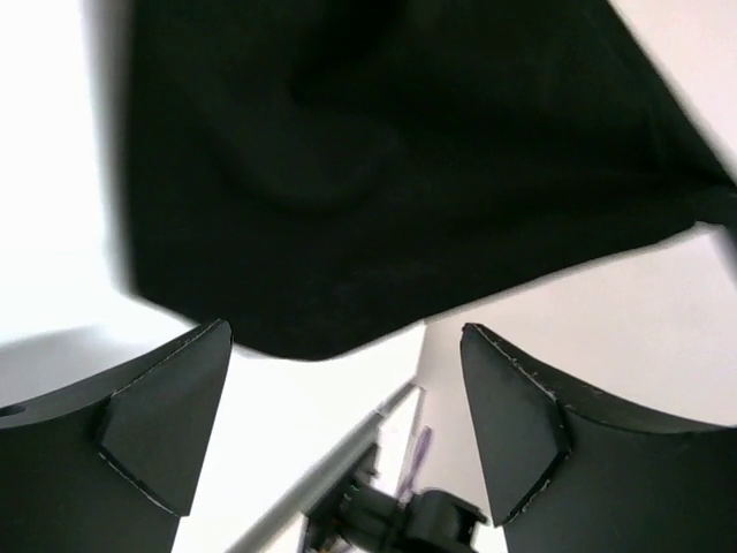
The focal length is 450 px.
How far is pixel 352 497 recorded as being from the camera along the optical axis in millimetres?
483

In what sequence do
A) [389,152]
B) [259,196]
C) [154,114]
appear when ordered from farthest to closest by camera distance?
1. [389,152]
2. [259,196]
3. [154,114]

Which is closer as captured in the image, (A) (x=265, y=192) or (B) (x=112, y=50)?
(B) (x=112, y=50)

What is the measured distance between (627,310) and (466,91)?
48.0 cm

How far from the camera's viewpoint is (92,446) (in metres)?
0.075

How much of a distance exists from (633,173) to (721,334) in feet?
1.413

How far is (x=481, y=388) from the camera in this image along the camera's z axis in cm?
12.4

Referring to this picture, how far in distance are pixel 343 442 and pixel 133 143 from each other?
388 mm

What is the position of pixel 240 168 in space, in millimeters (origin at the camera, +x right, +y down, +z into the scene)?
(-55, -51, 206)

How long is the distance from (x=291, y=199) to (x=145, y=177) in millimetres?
74

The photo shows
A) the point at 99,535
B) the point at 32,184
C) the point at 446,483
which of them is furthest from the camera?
the point at 446,483

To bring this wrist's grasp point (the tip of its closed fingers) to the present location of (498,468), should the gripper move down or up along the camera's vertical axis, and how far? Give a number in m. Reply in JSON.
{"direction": "down", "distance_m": 0.028}

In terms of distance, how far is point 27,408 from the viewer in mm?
76

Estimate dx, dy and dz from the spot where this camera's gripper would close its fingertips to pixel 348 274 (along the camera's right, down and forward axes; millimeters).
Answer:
(-2, -20, 123)

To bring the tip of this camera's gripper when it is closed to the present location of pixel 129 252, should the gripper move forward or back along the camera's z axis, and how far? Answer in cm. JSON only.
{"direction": "forward", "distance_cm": 3.1}

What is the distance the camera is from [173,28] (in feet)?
0.534

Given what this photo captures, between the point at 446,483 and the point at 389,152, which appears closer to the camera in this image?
the point at 389,152

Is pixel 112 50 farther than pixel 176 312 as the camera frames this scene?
No

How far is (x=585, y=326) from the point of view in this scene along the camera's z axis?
0.615 m

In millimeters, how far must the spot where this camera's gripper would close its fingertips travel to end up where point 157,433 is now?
66

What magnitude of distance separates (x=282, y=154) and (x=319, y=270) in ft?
0.237

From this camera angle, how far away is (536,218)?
0.269 meters

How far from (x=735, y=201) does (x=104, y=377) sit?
0.301m

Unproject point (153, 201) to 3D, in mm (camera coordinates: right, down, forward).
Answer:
(-84, -33, 184)

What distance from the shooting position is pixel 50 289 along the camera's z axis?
0.506 ft

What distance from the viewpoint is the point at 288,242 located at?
0.246 meters

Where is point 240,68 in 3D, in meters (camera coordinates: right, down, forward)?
(-0.049, -0.087, 0.185)
